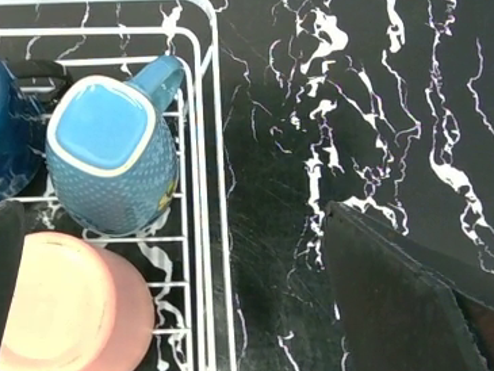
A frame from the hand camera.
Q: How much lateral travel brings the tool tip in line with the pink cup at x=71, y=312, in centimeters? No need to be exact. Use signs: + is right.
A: -4
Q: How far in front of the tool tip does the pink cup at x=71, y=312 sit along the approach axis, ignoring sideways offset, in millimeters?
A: 6
